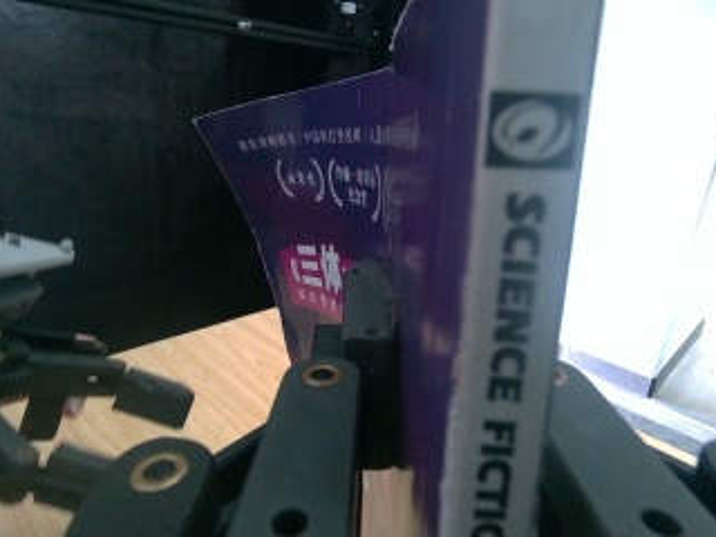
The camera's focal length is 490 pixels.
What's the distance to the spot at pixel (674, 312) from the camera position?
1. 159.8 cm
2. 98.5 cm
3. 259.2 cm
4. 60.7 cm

1.

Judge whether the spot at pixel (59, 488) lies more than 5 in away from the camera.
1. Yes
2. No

1.

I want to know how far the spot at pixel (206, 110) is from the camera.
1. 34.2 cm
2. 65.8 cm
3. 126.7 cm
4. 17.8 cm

3.

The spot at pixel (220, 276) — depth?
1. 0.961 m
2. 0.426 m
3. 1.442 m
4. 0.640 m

3.

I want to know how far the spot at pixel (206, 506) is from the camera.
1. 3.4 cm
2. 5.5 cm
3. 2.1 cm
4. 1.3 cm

2.

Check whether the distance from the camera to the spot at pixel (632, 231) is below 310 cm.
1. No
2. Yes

2.

